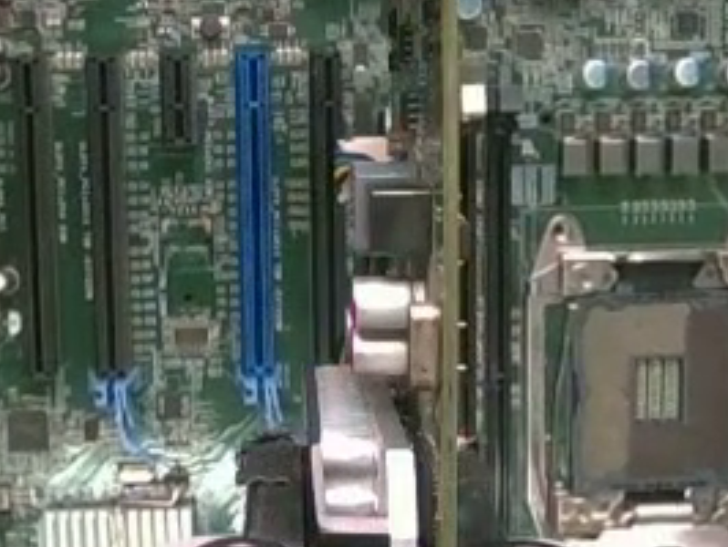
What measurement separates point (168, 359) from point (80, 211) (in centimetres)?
4.9

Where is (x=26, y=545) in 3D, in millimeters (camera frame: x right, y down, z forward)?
(-98, 78, 315)

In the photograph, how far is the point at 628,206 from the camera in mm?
315

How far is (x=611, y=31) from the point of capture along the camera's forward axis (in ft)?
1.000

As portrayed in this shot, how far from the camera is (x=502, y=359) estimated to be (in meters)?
0.317

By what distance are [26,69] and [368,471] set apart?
196 mm

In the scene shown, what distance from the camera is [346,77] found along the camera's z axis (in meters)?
0.299

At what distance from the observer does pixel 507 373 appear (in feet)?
1.046

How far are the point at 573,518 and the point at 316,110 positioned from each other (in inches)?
5.50

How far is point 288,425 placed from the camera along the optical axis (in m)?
0.314

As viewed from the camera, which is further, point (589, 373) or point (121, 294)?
point (589, 373)

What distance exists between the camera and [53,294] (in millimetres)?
301

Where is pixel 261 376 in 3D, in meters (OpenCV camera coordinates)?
(-0.029, 0.028, 0.308)

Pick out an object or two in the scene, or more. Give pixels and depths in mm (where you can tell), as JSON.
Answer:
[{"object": "gpu", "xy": [444, 170]}, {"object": "processor socket", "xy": [658, 387], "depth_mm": 325}]

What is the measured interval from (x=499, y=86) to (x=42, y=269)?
13.8 centimetres

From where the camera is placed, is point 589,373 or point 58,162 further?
point 589,373

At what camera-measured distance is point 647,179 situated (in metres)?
0.314
